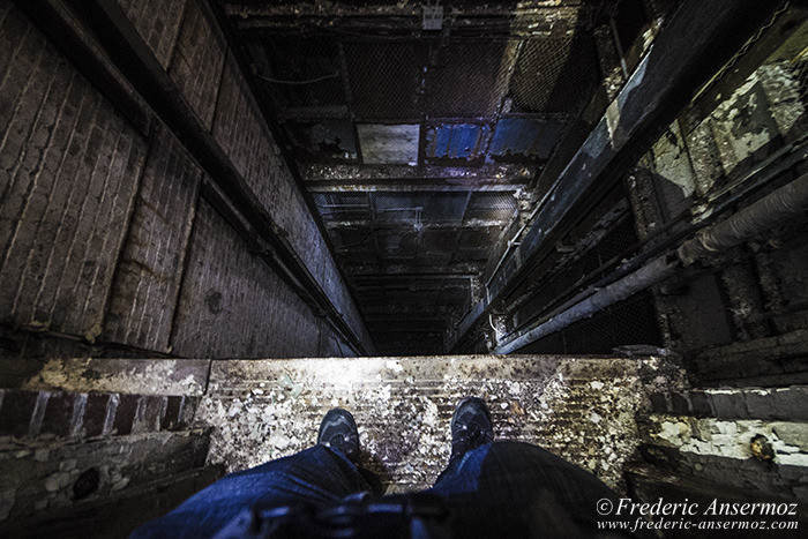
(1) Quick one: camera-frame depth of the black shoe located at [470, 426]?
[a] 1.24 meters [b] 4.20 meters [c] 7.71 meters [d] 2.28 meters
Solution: a
